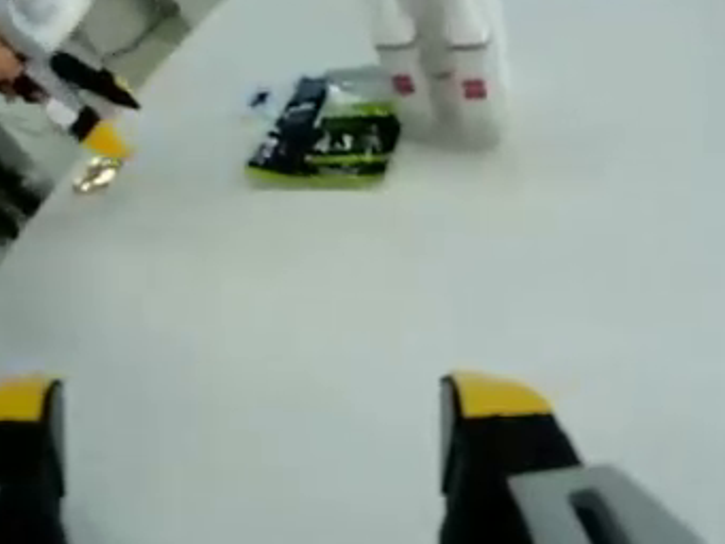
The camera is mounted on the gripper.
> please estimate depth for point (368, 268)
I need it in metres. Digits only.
0.267
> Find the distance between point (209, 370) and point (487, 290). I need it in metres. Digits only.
0.165
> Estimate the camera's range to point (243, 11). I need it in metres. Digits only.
0.604
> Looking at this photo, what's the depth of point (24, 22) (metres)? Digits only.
0.236
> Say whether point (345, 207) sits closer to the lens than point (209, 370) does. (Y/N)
N
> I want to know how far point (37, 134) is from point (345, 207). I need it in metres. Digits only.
1.877
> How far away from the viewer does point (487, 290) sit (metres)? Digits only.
0.237
